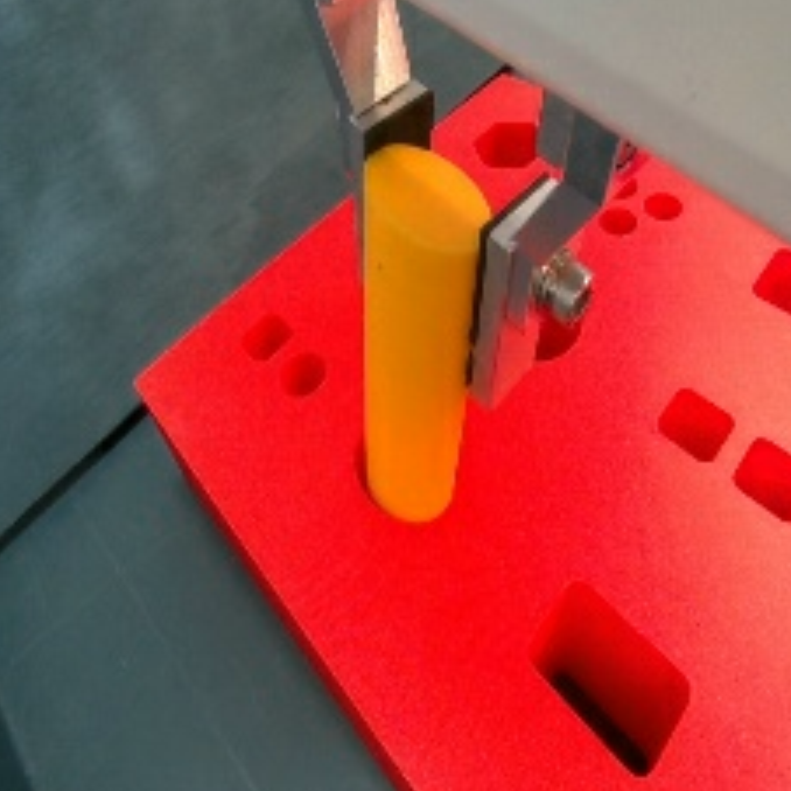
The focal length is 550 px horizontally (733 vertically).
(1) Would the centre of the photo get closer to the red board at 631,631 if the red board at 631,631 were nudged slightly leftward? Answer in JSON.
Solution: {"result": "yes"}
(2) Would it be wrong to say the part of the red board at 631,631 is in the left half of the picture? Answer in JSON.
Solution: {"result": "yes"}
